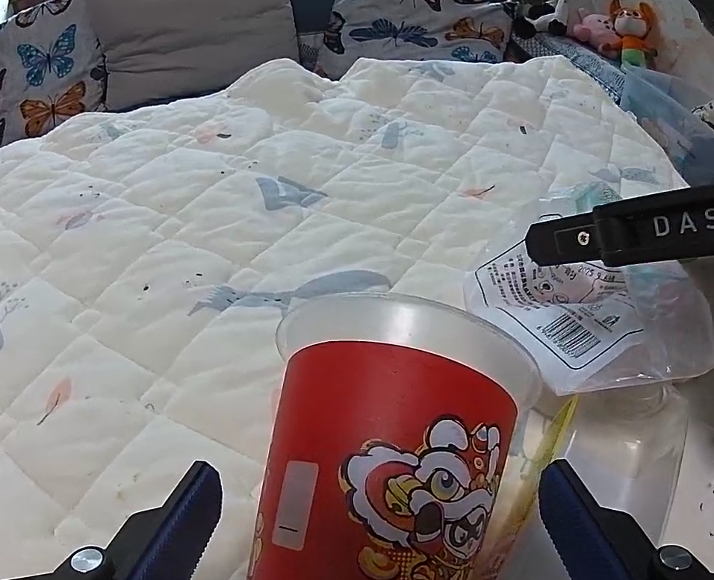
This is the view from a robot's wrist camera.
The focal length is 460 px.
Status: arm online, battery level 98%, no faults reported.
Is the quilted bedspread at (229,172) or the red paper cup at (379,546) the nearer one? red paper cup
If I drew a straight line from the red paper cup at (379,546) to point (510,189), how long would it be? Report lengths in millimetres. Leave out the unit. 284
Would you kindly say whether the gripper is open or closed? Open
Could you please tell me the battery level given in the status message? 98%
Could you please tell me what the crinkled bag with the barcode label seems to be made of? Clear plastic
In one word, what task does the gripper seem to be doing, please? Grasping
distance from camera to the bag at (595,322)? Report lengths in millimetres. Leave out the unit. 163
